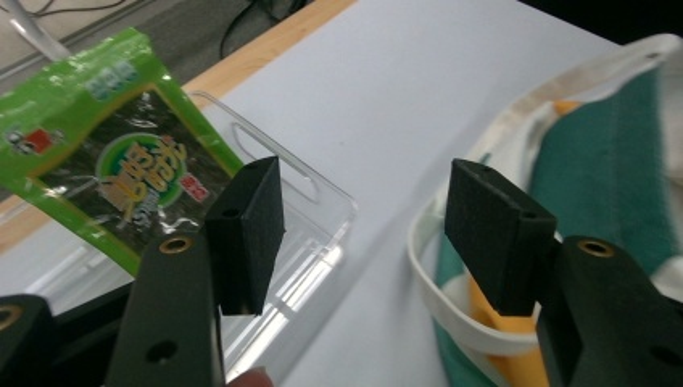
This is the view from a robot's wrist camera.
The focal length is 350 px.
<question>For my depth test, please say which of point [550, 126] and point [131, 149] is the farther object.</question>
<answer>Point [550, 126]</answer>
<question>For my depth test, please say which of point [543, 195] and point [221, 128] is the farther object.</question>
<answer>Point [221, 128]</answer>
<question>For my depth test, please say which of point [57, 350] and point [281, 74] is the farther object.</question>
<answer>Point [281, 74]</answer>
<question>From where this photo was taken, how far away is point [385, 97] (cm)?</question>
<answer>~37.0 cm</answer>
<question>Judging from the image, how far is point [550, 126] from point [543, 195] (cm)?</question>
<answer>~7.0 cm</answer>
